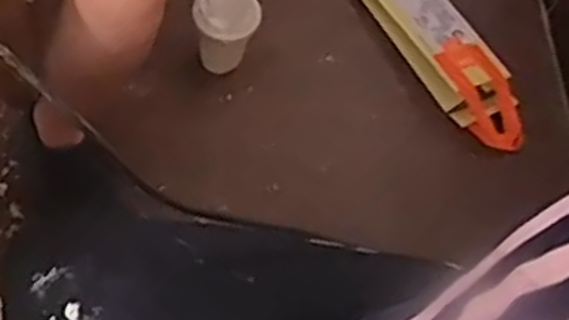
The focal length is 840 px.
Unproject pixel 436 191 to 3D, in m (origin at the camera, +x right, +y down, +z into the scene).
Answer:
(0.219, 0.046, 1.266)

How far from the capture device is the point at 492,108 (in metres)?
1.328

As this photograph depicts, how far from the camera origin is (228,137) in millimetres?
1256

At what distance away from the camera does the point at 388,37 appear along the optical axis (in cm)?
138.2

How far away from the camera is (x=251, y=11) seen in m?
1.188

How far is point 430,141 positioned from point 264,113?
0.834 ft

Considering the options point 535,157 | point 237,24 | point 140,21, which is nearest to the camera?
point 140,21

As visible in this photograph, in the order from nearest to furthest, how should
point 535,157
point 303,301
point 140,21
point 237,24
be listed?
point 303,301
point 140,21
point 237,24
point 535,157

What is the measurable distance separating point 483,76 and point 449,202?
0.700 ft

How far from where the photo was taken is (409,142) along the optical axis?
4.281 feet

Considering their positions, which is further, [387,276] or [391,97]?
[391,97]

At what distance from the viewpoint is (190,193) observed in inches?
48.35

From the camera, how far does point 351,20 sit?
4.519ft

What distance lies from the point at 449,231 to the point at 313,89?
0.964 ft

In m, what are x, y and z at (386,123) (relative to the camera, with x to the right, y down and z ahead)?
(0.153, -0.056, 1.313)

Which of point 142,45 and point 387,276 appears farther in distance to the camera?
point 142,45

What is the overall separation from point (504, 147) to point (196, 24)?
19.86 inches

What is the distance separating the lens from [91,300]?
56.4 centimetres

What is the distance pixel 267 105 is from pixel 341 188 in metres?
0.170

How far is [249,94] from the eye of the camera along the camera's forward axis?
1295 mm

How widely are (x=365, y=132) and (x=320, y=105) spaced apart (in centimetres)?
7.9

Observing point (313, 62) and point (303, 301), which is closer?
point (303, 301)

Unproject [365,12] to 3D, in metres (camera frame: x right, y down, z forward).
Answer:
(0.132, -0.243, 1.405)
